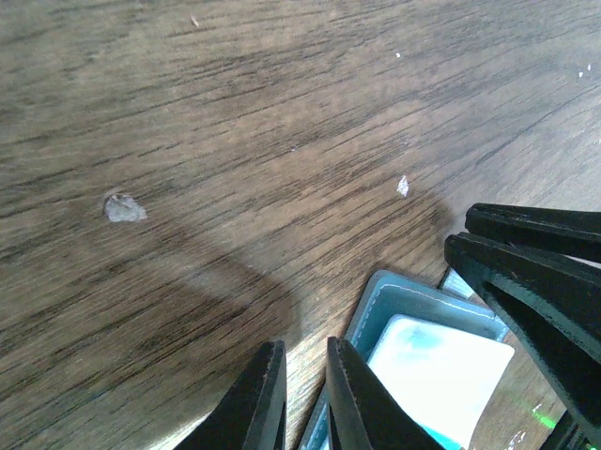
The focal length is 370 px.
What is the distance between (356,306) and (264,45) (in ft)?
0.247

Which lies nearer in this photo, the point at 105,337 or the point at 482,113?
the point at 105,337

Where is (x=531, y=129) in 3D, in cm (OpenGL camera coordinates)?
(9.2, 4.0, -14.8)

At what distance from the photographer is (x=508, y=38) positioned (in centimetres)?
12.2

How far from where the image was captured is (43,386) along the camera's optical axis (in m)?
0.065

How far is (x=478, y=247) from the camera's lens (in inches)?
4.35

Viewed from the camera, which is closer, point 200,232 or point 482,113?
point 200,232

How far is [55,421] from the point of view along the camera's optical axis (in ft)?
0.224

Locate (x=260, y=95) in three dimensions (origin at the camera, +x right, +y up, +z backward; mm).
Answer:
(-9, 27, -75)

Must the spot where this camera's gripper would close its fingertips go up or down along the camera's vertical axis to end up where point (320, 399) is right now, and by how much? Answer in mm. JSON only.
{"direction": "down", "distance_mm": 18}

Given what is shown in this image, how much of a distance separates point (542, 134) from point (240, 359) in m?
0.152

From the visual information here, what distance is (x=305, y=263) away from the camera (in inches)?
3.73

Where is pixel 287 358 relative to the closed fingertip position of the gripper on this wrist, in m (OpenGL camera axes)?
(-0.005, -0.001, -0.005)

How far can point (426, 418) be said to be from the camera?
0.141 meters

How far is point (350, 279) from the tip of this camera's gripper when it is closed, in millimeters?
26

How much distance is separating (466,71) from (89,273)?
11.5 centimetres

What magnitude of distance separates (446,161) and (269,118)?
68 mm

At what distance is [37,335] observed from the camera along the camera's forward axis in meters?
0.062

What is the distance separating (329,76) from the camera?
0.084 m

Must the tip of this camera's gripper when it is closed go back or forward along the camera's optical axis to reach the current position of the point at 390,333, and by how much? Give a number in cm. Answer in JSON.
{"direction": "forward", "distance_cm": 2.1}

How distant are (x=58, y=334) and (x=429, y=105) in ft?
0.347

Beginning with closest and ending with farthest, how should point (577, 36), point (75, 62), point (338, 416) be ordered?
point (75, 62) < point (338, 416) < point (577, 36)

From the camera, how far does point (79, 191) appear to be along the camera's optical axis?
61 mm

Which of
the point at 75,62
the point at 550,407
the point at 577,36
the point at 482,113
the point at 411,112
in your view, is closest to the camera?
the point at 75,62

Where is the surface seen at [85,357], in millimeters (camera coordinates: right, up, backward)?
(-41, -24, -68)

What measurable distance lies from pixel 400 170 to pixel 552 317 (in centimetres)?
5.4

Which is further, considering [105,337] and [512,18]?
[512,18]
